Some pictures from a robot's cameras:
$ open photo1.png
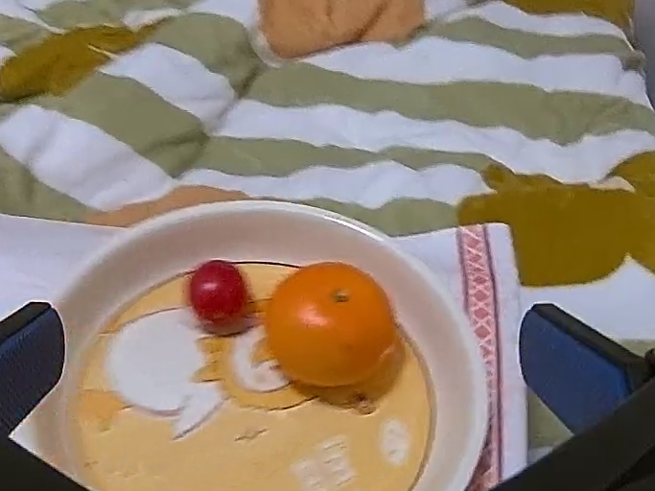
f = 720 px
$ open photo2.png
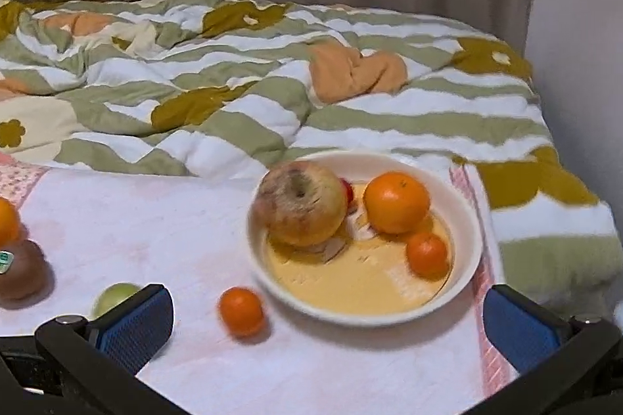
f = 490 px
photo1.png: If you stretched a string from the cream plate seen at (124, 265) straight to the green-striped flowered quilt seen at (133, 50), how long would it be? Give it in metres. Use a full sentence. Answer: From the cream plate seen at (124, 265) to the green-striped flowered quilt seen at (133, 50) it is 0.465 m.
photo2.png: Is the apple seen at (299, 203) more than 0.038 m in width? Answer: yes
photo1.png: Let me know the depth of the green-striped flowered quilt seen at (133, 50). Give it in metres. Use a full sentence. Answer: The green-striped flowered quilt seen at (133, 50) has a depth from the camera of 0.769 m.
